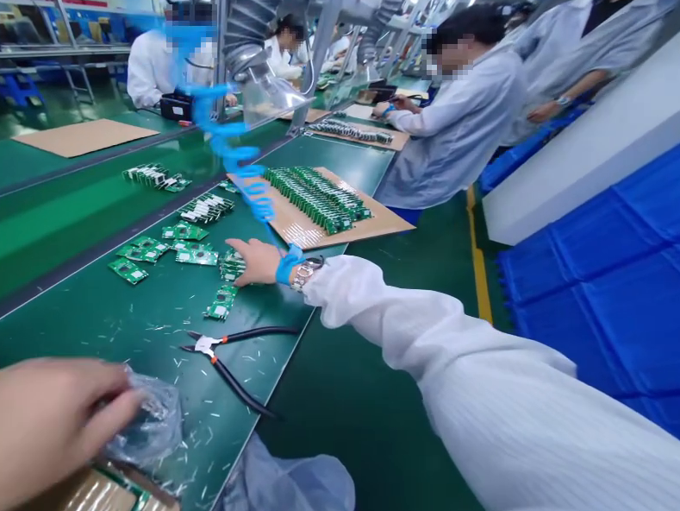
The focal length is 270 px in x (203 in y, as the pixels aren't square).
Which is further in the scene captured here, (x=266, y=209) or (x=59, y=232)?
(x=266, y=209)

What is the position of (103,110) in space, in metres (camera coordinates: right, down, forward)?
(-3.593, -3.115, 3.170)

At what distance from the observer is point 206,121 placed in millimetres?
972

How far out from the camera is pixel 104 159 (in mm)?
564

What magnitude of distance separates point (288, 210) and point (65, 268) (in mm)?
453

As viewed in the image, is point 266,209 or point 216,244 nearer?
point 216,244

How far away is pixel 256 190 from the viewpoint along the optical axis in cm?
62.5

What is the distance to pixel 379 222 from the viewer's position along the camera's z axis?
667 millimetres

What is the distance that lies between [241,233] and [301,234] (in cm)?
12.2

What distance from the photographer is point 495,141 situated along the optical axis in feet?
5.91

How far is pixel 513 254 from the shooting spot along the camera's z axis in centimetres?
234.1

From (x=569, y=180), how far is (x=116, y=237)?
100.14 inches

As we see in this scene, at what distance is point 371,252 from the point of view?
1741 mm

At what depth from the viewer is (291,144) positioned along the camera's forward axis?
1.39 meters

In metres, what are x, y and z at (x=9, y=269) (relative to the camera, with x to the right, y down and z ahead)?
(-0.493, 0.036, 0.272)

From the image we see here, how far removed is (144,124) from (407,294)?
1.27m

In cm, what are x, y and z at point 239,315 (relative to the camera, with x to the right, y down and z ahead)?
(-13.8, 11.5, 37.8)

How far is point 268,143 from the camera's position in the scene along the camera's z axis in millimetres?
1249

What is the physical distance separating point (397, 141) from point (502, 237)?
146.1cm

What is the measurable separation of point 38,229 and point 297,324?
50.9 centimetres
